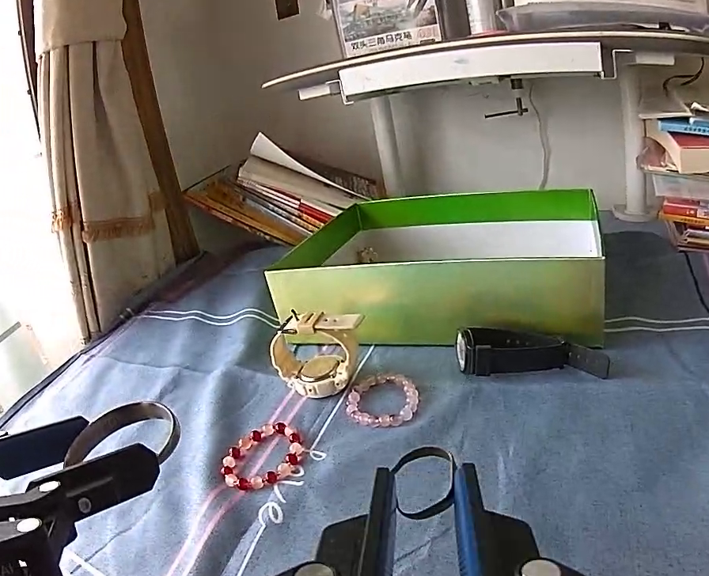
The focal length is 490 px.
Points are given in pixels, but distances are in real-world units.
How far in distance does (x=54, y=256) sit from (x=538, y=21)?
626mm

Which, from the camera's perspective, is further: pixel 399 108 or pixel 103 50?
pixel 399 108

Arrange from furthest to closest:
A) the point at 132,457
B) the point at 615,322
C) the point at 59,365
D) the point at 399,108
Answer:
1. the point at 399,108
2. the point at 59,365
3. the point at 615,322
4. the point at 132,457

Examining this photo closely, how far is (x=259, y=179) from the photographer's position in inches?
24.71

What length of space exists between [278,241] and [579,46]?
0.494 m

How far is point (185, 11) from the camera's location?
2.297 feet

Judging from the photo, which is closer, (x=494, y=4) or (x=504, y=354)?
(x=504, y=354)

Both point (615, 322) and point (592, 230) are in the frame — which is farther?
point (592, 230)

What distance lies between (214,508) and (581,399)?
0.242 meters

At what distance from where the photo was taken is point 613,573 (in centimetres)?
16.6

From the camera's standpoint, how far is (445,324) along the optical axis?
367 mm

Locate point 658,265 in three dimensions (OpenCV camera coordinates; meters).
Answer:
(0.301, -0.032, 0.421)

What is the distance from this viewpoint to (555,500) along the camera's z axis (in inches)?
8.49

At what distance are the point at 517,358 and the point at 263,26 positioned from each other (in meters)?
0.707

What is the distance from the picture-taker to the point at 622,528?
18.6 cm

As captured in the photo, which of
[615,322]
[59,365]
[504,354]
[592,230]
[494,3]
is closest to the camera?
[504,354]

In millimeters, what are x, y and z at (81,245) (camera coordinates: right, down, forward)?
(-351, -65, 557)

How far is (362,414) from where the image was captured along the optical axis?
0.317m

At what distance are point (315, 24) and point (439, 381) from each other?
635 millimetres

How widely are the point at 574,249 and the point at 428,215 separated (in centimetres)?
16.8

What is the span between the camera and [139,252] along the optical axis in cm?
63.5

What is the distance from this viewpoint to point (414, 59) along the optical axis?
16.39 inches

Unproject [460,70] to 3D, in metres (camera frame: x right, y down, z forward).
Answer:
(0.088, -0.200, 0.404)
